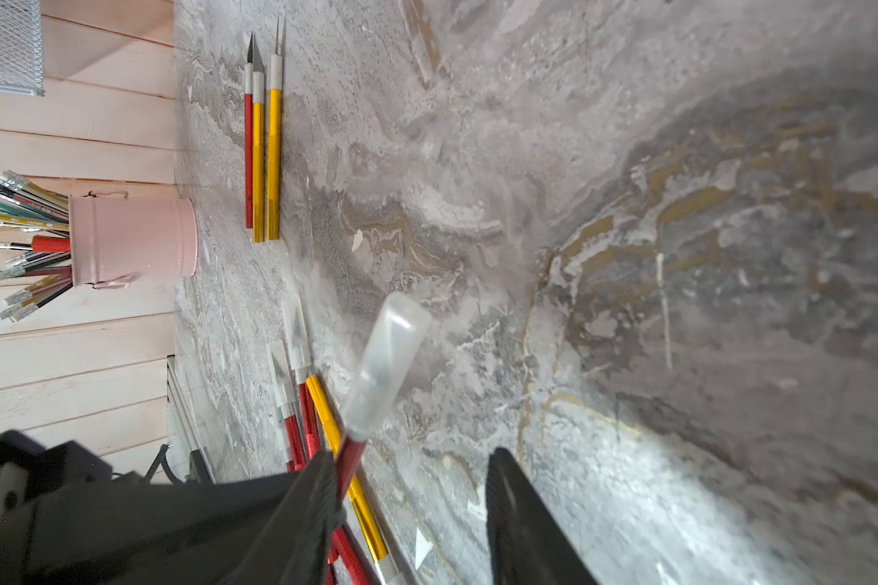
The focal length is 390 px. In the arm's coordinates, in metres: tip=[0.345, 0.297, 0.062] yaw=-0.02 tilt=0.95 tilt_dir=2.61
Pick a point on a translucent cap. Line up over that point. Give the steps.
Translucent cap: pixel (293, 310)
Spot straight below the gripper: (535, 412)
Gap right in the image ≈ -0.173 m
Gap up in the image ≈ 0.005 m
Image right, in the arm's axes = (cos(yaw), sin(yaw)) = (cos(-0.02), sin(-0.02)) = (1.000, -0.020)
Image up, in the arm's axes = (-sin(yaw), cos(yaw)) = (0.020, 1.000)
Move = gap right × image right + gap up × image up = -0.173 × (1.000, -0.020) + 0.005 × (0.020, 1.000) = (-0.173, 0.008) m
Target = tip + move = (0.345, 0.297) + (-0.173, 0.008) = (0.172, 0.305) m
Distance to move = √((-0.173)² + 0.008²) = 0.173 m
Lined up before moving (within 0.02 m)? 0.173 ≥ 0.02, so no
